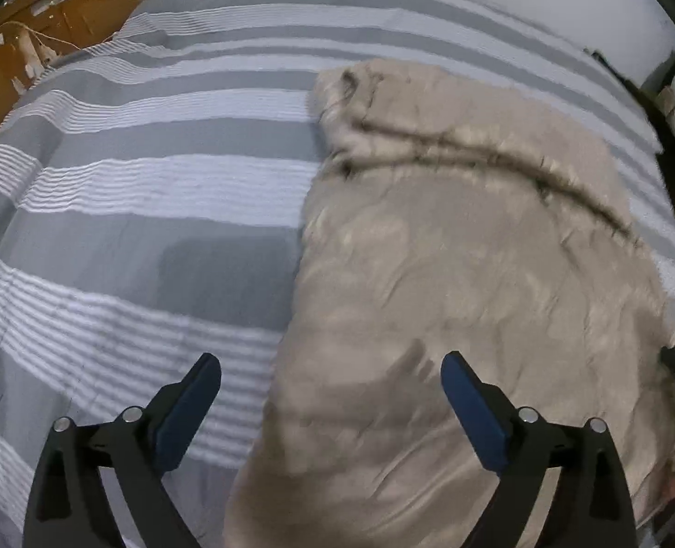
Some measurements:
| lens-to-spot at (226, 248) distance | 20.2cm |
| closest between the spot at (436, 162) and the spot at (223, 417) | The spot at (223, 417) |
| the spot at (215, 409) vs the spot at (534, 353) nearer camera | The spot at (534, 353) |
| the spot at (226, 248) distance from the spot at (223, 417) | 12.0cm |
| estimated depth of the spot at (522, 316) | 13.5cm |
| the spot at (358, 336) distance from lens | 13.5cm |
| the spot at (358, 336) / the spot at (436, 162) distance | 15.9cm |
